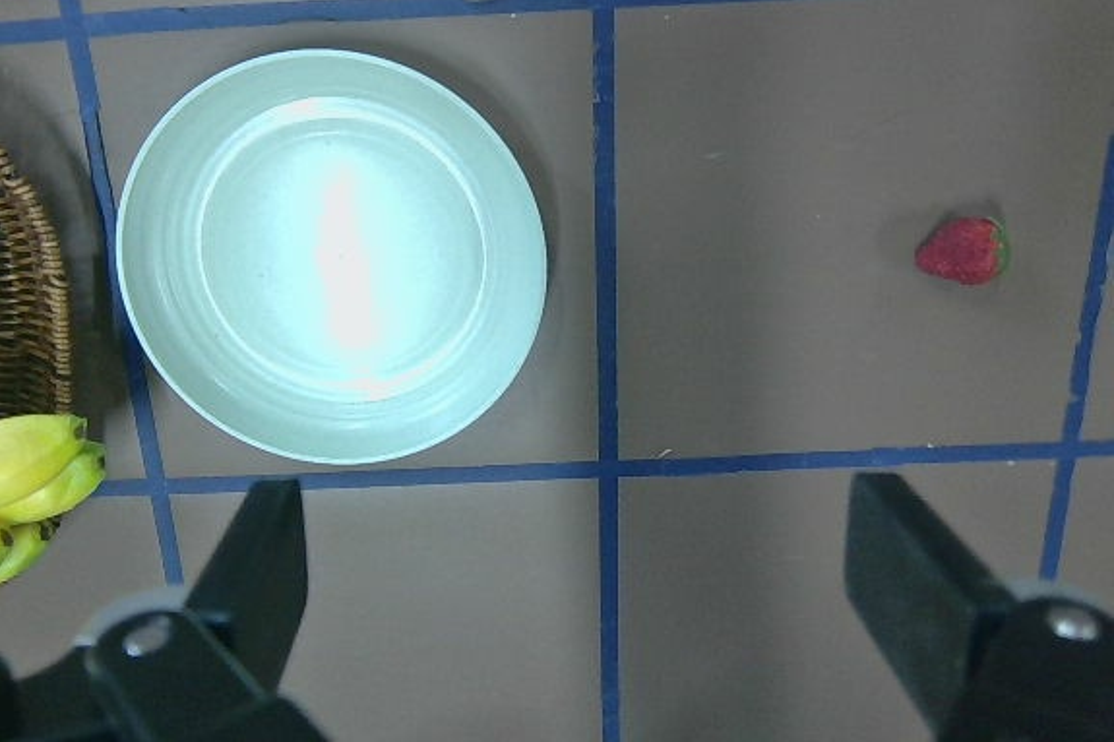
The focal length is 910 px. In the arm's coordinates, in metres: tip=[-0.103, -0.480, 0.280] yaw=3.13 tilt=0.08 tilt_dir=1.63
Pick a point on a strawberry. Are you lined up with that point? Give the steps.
Strawberry: at (965, 248)
Going straight down, the gripper lands at: (542, 188)
Gap right in the picture ~ 0.191 m
Gap up in the picture ~ -0.028 m
Picture right, in the arm's axes = (cos(yaw), sin(yaw)) = (cos(3.13), sin(3.13)) = (-1.000, 0.012)
Picture up, in the arm's axes = (-sin(yaw), cos(yaw)) = (-0.012, -1.000)
Move = gap right * picture right + gap up * picture up = 0.191 * (-1.000, 0.012) + (-0.028) * (-0.012, -1.000) = (-0.191, 0.030) m
New position = tip + move = (-0.103, -0.480) + (-0.191, 0.030) = (-0.294, -0.450) m
Length of the move = sqrt((-0.191)**2 + 0.030**2) = 0.193 m
Lined up (within 0.02 m)? 0.193 >= 0.02, so no
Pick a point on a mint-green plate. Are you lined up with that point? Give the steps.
Mint-green plate: at (332, 243)
Going straight down, the gripper lands at: (542, 188)
Gap right in the picture ~ -0.100 m
Gap up in the picture ~ -0.023 m
Picture right, in the arm's axes = (cos(yaw), sin(yaw)) = (cos(3.13), sin(3.13)) = (-1.000, 0.012)
Picture up, in the arm's axes = (-sin(yaw), cos(yaw)) = (-0.012, -1.000)
Move = gap right * picture right + gap up * picture up = -0.100 * (-1.000, 0.012) + (-0.023) * (-0.012, -1.000) = (0.100, 0.022) m
New position = tip + move = (-0.103, -0.480) + (0.100, 0.022) = (-0.003, -0.458) m
Length of the move = sqrt(0.100**2 + 0.022**2) = 0.102 m
Lined up (within 0.02 m)? 0.102 >= 0.02, so no
